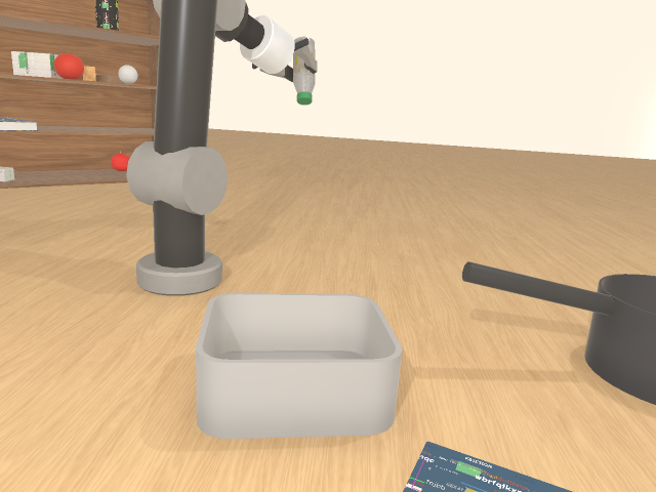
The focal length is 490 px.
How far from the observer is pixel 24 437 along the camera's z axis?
0.399 metres

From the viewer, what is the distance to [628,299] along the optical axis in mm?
630

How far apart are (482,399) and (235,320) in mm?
274

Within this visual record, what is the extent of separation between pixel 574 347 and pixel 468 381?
19.0 cm

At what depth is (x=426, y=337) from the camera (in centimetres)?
62.4

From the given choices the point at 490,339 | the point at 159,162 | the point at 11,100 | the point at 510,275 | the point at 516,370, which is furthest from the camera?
the point at 11,100

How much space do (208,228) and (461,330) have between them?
2.105ft

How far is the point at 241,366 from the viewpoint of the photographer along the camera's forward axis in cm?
39.5

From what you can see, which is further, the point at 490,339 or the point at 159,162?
the point at 159,162

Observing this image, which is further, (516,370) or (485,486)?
(516,370)

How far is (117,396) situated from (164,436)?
8.1cm

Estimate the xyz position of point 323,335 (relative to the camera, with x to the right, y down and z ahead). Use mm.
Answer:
(-5, 103, 562)

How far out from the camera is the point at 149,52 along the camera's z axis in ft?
5.842

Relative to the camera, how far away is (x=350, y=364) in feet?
1.336

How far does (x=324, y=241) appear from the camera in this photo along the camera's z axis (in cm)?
104.2

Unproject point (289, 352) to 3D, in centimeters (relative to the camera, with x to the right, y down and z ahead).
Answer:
(-4.4, 12.2, 55.9)

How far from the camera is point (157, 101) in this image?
2.217ft

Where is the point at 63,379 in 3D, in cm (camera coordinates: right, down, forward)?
(-26.2, 13.2, 48.2)

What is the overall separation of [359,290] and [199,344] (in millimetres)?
387

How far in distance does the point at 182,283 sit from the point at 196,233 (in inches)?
3.01

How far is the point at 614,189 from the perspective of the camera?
224.1cm

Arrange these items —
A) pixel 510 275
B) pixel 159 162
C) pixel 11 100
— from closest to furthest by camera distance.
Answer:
pixel 510 275 → pixel 159 162 → pixel 11 100
